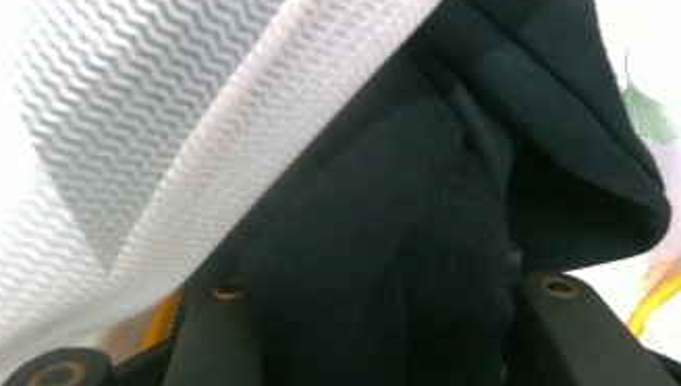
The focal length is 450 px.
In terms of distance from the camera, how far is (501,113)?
0.232 feet

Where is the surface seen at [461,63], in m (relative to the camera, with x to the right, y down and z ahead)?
(0.018, -0.020, 0.068)

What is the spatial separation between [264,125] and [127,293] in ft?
0.113

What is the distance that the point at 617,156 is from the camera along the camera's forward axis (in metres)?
0.073

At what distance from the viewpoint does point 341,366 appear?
67mm

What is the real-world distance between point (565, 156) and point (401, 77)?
1.15 inches

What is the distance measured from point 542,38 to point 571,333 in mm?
42

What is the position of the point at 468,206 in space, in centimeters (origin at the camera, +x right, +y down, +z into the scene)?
(2.0, 0.2, 7.0)

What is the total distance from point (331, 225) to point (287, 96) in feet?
0.063

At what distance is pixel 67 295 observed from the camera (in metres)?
0.063

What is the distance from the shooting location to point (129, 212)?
6.1 centimetres

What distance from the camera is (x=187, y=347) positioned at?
0.202ft

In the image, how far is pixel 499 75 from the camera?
0.068 m

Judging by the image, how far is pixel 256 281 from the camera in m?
0.069

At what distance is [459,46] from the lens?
67 mm

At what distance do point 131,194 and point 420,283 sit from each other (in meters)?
0.044

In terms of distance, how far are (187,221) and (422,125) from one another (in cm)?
4.0

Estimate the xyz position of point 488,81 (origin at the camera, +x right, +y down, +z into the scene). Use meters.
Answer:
(0.022, -0.017, 0.069)
